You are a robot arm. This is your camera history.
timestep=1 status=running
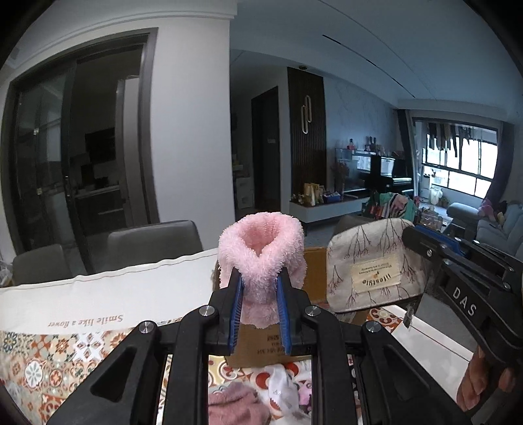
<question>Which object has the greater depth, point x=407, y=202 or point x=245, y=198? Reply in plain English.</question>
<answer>point x=245, y=198</answer>
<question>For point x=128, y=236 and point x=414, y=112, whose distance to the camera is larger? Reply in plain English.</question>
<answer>Point x=414, y=112, by depth.</answer>
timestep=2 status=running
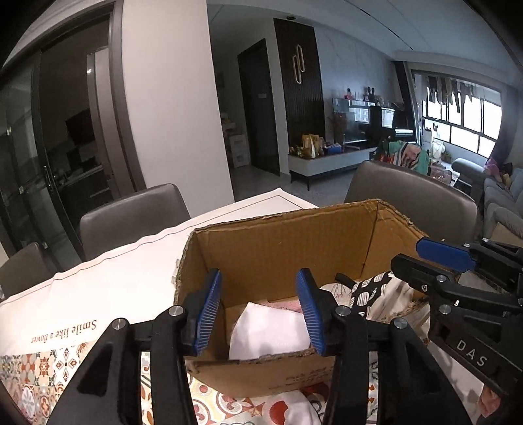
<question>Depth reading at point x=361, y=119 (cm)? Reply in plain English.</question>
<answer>The depth is 267 centimetres.</answer>
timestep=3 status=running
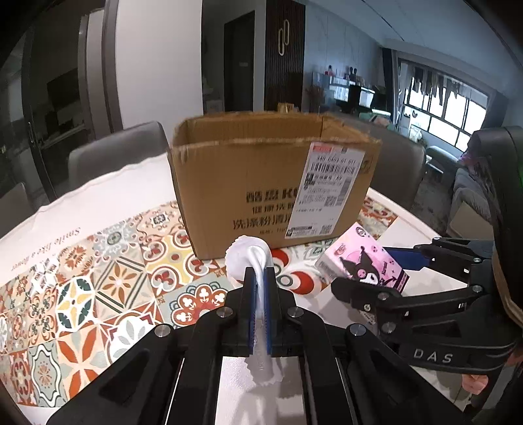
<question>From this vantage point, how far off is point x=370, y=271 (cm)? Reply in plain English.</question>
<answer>Around 13 centimetres.</answer>
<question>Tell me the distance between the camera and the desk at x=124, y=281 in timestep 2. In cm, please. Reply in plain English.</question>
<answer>Around 35 centimetres.</answer>
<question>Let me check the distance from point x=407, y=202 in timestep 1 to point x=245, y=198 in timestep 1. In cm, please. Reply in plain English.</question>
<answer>About 295 centimetres apart.</answer>
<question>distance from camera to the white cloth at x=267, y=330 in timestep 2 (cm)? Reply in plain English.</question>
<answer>17 centimetres.</answer>
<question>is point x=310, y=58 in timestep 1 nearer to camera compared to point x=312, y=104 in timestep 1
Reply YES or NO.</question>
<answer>YES.</answer>
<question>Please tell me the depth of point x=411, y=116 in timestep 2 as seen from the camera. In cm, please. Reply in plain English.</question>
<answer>About 290 centimetres.</answer>
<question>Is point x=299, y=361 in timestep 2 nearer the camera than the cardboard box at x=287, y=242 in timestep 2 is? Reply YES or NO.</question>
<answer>YES.</answer>
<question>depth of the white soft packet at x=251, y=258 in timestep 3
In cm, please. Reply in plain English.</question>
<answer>Close to 12 centimetres.</answer>
